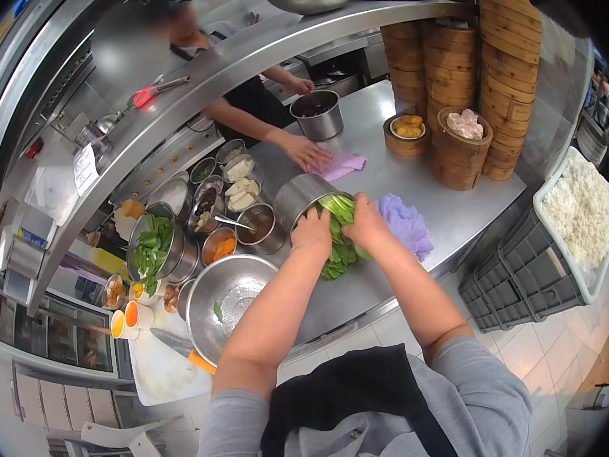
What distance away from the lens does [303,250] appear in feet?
1.272

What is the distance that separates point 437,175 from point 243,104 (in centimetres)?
78.8

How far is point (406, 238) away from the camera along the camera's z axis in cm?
51.2

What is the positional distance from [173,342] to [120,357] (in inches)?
48.87

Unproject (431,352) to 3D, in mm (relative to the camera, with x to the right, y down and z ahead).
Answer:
(210, 196, 300)

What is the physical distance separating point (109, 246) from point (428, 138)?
1.183 metres

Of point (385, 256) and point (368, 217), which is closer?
point (385, 256)

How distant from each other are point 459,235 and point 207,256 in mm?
675

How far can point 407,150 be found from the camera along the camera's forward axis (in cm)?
61.9

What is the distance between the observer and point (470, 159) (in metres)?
0.431

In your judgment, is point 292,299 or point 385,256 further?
point 385,256

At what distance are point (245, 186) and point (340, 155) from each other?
12.07 inches

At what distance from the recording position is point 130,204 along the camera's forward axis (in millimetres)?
633

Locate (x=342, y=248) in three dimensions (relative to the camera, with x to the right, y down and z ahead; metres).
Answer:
(0.084, 0.043, 0.508)

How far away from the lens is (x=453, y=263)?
110.9cm

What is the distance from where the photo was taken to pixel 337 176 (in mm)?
699

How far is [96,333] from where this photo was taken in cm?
114.5

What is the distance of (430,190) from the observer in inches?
24.02

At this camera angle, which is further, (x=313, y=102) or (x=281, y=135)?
(x=313, y=102)

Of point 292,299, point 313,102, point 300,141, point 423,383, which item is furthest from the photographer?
point 313,102

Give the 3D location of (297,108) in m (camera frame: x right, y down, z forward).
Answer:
(-0.021, -0.431, 0.767)

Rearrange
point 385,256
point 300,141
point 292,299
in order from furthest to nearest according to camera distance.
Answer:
point 300,141, point 385,256, point 292,299

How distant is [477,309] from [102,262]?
1.760 m
